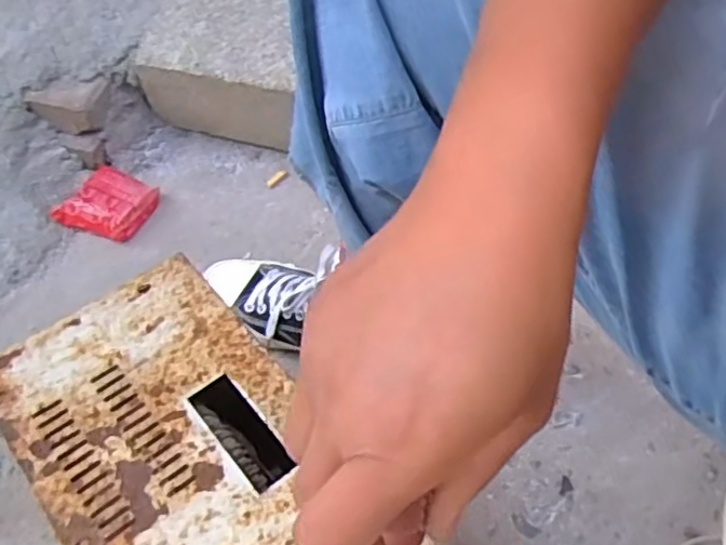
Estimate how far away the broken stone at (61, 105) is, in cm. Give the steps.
Edges: (24, 101), (109, 96)
Physical size ≈ 10.4 cm
Apparent size = √((109 − 24)² + (101 − 96)²) = 85 px
Focal length ≈ 680 px
Depth = focal length × physical size / apparent size = 680 × 10.4 / 85 = 83.2 cm
